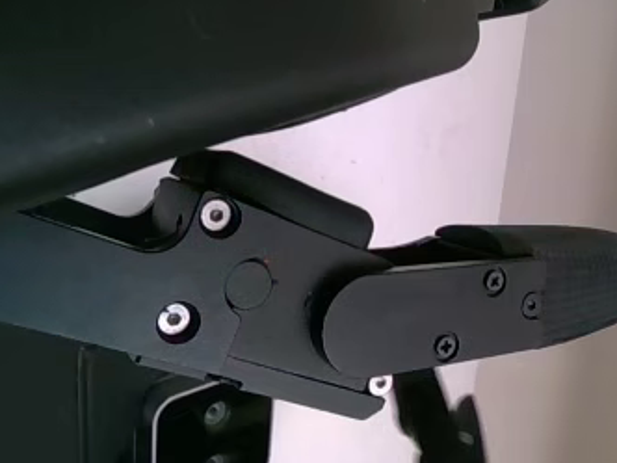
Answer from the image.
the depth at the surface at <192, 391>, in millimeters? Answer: ~210 millimeters
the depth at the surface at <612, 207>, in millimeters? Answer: ~631 millimeters
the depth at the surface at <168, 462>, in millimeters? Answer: ~206 millimeters
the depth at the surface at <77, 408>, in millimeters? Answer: ~182 millimeters
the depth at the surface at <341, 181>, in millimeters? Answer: ~344 millimeters
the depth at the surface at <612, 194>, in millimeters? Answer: ~629 millimeters
